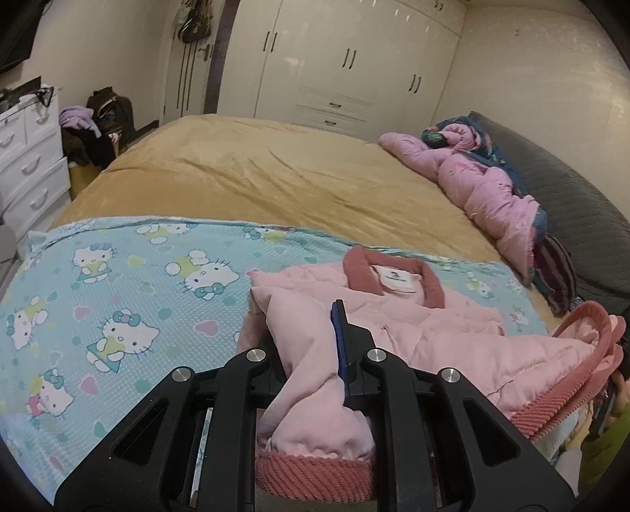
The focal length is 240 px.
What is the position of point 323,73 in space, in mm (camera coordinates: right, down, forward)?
(91, -1763, 1943)

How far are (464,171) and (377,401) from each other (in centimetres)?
129.7

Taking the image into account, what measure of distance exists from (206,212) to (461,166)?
1.21 m

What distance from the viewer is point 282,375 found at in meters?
0.08

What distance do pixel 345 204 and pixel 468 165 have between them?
868mm

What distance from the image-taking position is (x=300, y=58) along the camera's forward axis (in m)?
1.80

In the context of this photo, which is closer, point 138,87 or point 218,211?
point 218,211

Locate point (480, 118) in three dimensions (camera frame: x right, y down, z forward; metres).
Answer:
(1.462, -1.171, 1.533)

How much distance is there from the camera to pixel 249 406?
60 millimetres

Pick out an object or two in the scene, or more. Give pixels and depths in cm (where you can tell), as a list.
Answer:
- ribbed cuff (315, 473)
- dark pink ribbed collar (356, 264): 44.8 cm
- dark headboard (570, 205)
- pink quilt (484, 189): 87.0 cm
- pink padded jacket (425, 331)
- tan cover (256, 169): 75.2 cm

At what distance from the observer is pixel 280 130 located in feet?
4.12

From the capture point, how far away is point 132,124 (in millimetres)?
1330

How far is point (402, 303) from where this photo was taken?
1.190 ft

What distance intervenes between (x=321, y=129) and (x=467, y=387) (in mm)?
2667

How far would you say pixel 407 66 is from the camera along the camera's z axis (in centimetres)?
191.7

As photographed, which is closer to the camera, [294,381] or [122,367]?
[294,381]

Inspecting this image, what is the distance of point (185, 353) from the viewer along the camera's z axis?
10.94 inches

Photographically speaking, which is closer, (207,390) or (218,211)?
(207,390)
